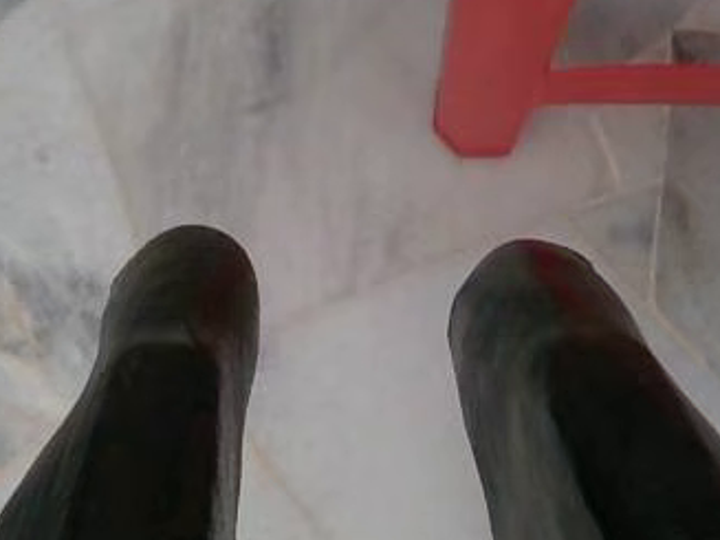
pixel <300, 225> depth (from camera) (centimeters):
70.0
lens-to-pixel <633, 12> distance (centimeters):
68.8
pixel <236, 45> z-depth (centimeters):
73.4
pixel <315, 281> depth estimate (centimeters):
69.2
